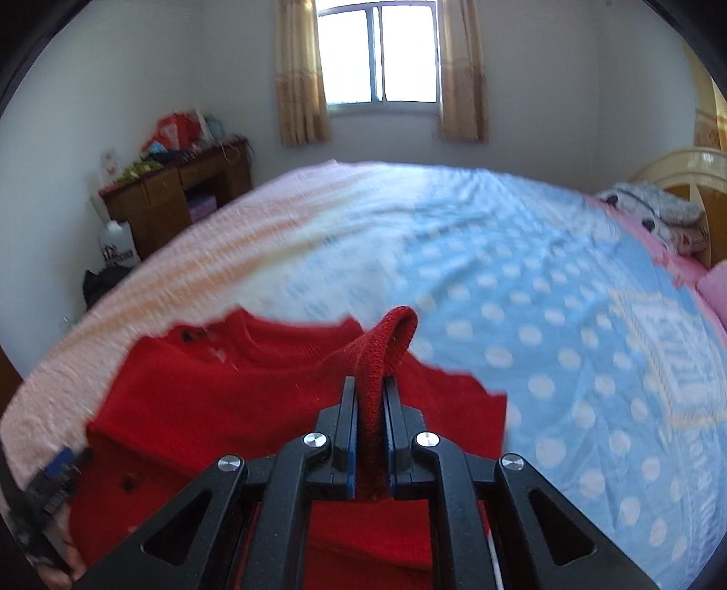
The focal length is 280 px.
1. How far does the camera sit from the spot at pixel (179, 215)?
~1.407m.
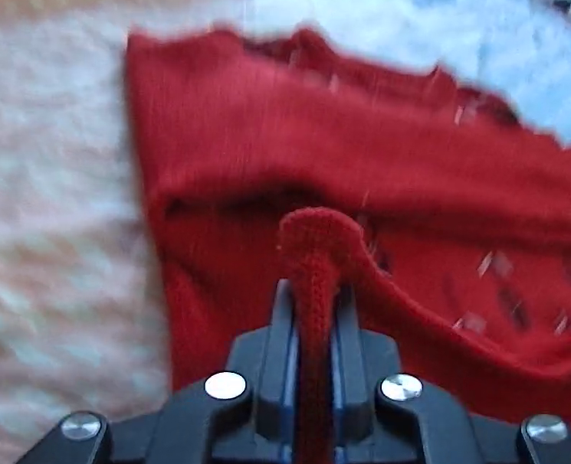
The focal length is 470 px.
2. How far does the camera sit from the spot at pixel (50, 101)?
~0.219m.
